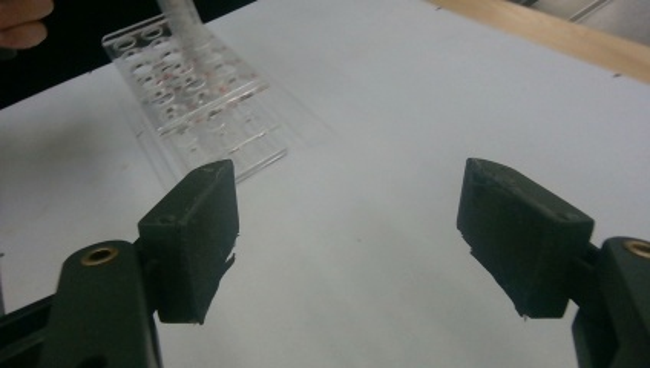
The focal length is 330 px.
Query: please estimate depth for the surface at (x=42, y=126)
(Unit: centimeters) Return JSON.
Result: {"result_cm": 33.6}
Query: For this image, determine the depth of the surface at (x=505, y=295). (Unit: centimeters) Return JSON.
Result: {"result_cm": 19.3}
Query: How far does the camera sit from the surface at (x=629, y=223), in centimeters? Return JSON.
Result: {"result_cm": 21.2}
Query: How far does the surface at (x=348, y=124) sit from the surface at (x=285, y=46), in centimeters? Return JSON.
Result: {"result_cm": 15.2}
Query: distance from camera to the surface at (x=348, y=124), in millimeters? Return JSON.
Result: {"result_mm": 294}
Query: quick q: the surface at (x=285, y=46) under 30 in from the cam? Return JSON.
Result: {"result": true}
